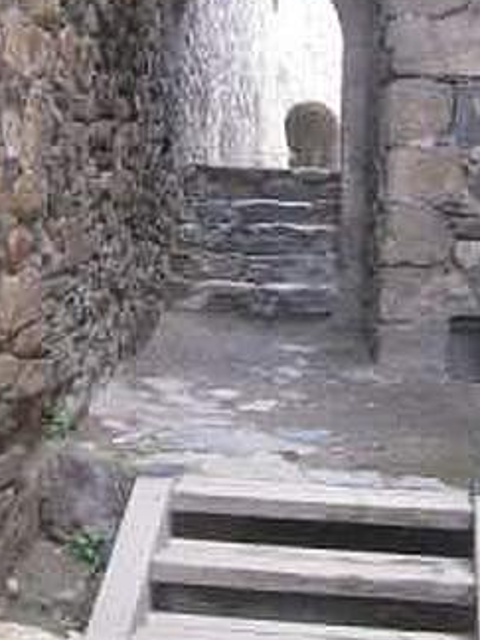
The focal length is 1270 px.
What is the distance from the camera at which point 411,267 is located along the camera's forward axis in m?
5.52

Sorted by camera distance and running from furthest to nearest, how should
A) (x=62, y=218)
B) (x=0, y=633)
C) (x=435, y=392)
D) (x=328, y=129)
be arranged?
(x=328, y=129) > (x=435, y=392) > (x=62, y=218) > (x=0, y=633)

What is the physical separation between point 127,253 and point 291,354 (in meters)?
1.06

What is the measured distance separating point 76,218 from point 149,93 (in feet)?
5.62

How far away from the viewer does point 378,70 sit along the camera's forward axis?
593 cm

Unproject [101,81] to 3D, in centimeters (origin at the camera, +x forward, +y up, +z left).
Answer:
(435, 82, 48)

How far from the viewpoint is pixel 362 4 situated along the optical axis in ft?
21.1

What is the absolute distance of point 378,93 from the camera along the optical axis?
5952 millimetres

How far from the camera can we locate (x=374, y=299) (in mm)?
5743

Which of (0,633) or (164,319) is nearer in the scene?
(0,633)

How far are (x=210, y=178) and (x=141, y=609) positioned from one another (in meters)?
6.05

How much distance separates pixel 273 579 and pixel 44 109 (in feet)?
4.54

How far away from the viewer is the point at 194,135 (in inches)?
382

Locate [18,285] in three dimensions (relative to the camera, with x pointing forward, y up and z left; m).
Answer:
(3.25, 0.09, 0.57)

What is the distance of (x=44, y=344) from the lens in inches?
139

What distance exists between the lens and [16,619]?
3144mm

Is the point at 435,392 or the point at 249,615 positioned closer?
the point at 249,615

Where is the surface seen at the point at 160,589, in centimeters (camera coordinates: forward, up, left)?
(321, -67, 20)

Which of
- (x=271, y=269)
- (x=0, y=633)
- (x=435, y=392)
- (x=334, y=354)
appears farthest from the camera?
(x=271, y=269)

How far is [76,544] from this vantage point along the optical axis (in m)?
3.44

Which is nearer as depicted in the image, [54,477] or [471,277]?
[54,477]

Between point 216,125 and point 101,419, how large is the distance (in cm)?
810

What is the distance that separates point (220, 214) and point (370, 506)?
17.3 feet
